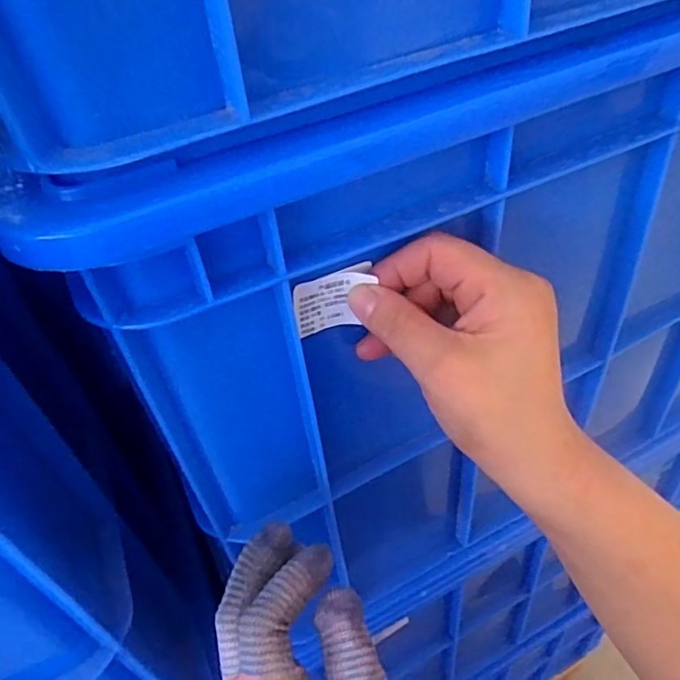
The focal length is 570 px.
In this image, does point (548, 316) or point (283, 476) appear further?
point (283, 476)

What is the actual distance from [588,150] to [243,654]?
0.279 meters

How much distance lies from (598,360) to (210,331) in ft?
0.928

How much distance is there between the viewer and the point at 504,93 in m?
0.225

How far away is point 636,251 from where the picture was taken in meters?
0.343

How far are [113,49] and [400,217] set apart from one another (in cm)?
12.6

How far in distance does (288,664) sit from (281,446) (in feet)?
0.354

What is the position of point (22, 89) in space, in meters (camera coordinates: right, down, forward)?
(-0.088, -0.069, 0.158)

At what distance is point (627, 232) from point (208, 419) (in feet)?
0.871

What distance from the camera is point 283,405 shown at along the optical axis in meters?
0.294

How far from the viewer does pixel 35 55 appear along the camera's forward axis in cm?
15.7

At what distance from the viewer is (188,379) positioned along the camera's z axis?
0.257 meters

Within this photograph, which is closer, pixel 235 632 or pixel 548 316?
pixel 548 316

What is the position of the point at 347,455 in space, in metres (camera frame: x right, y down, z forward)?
(0.005, 0.070, 0.344)

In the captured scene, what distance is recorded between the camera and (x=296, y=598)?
10.12 inches

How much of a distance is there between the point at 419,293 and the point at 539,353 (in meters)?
0.060

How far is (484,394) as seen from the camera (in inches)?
9.02

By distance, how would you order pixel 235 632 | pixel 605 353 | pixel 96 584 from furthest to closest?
pixel 605 353 → pixel 96 584 → pixel 235 632

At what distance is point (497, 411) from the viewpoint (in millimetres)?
230

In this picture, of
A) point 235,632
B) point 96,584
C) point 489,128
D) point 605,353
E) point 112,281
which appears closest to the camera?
point 112,281

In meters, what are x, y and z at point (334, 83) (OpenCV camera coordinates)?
(-0.002, -0.087, 0.193)

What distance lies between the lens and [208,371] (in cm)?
26.1
